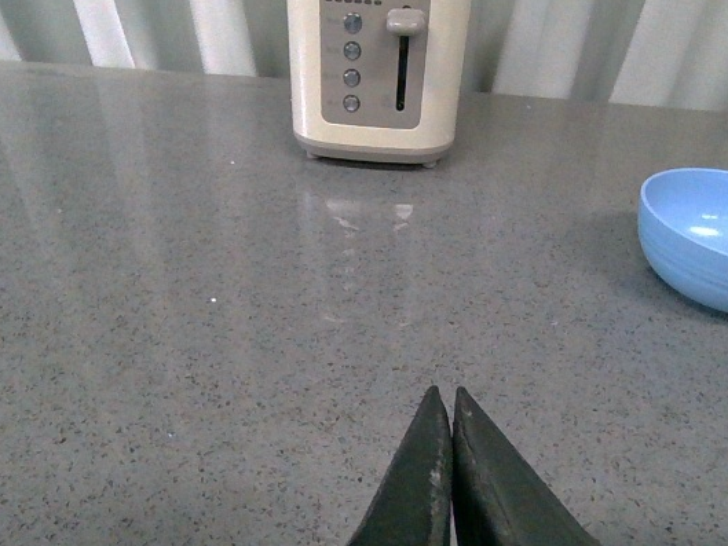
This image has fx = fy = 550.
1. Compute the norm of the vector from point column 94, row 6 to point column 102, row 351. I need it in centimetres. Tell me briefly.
About 61.5 cm apart.
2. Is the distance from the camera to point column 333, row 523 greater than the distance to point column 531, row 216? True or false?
false
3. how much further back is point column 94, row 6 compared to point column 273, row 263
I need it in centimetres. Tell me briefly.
Close to 35.7 cm.
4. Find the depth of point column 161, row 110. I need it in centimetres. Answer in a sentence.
The depth is 63.9 cm.
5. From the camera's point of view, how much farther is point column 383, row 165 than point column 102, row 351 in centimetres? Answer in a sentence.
It's 21.9 cm farther away.
